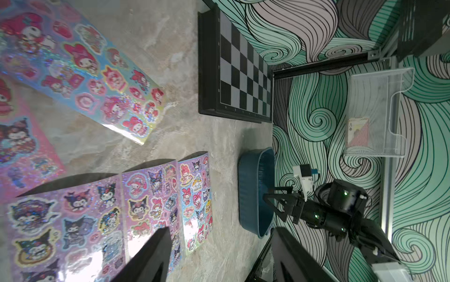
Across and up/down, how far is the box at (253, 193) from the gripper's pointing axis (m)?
In the end effector's frame, pointing the fingers straight at the box at (253, 193) calls for a shift of 0.085 meters to the right and 0.215 meters down.
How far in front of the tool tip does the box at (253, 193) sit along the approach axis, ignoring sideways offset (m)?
In the gripper's forward direction, the gap from the tips to the box measures 0.261 meters.
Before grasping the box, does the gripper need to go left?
No
